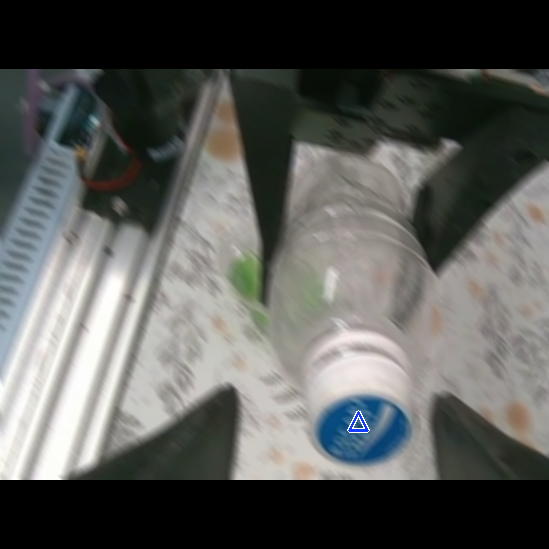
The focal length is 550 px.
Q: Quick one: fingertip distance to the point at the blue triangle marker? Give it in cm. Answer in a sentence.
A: Distance is 0.9 cm.
